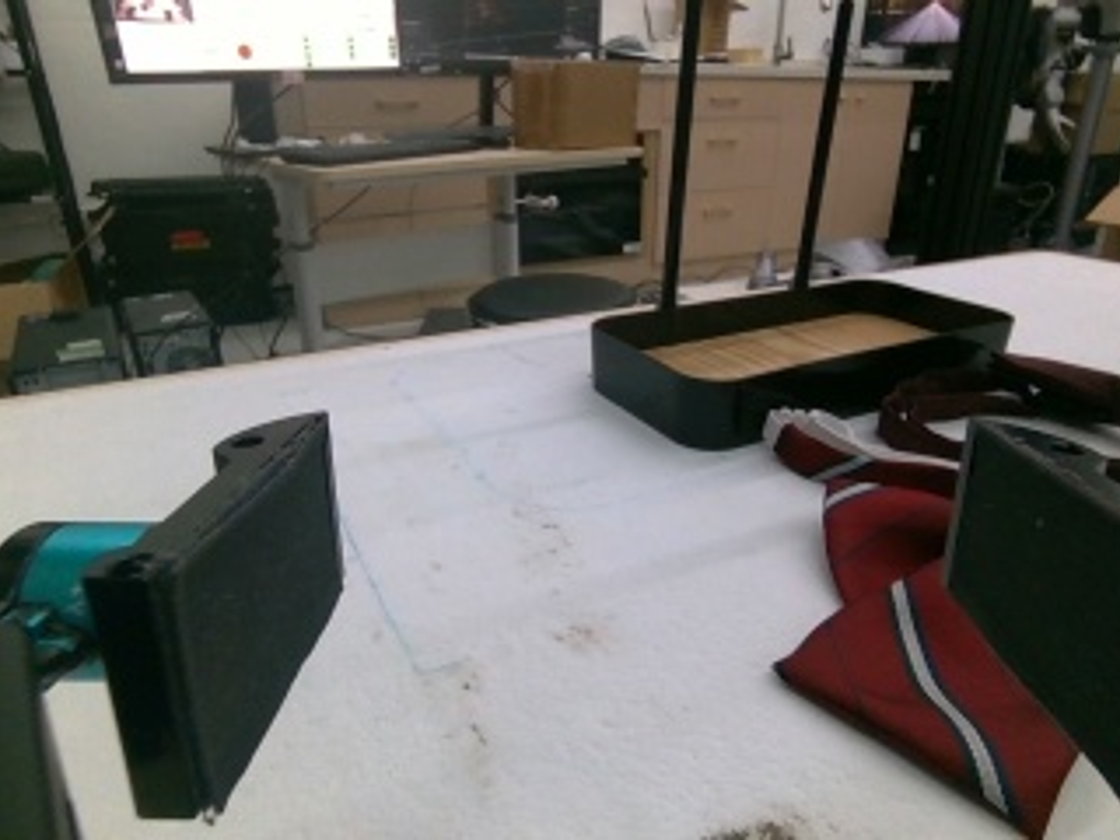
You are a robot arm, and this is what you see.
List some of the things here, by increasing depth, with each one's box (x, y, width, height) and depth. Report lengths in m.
black metal tray rack: [592, 0, 420, 448]; 0.329 m
black round stool: [466, 273, 171, 53]; 1.378 m
cardboard box: [511, 60, 129, 90]; 1.560 m
white desk: [266, 147, 378, 203]; 1.702 m
wooden drawer cabinet: [276, 77, 204, 59]; 2.288 m
black plastic crate: [91, 178, 189, 148]; 2.492 m
wooden drawer cabinet: [640, 77, 270, 193]; 2.941 m

